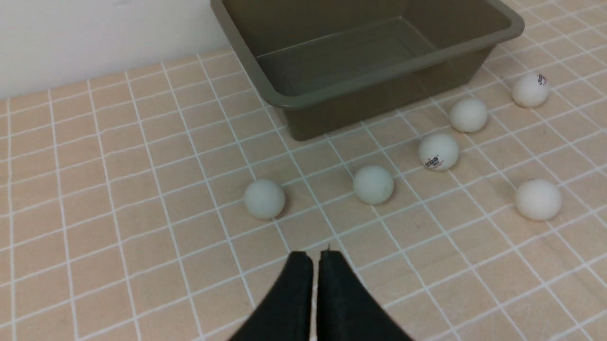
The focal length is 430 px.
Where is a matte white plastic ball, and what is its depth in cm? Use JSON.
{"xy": [538, 199], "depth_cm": 39.0}
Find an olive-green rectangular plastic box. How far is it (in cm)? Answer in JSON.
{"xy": [344, 58], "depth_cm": 56.6}
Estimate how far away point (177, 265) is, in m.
0.384
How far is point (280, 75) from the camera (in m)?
0.544
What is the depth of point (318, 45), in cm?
58.2
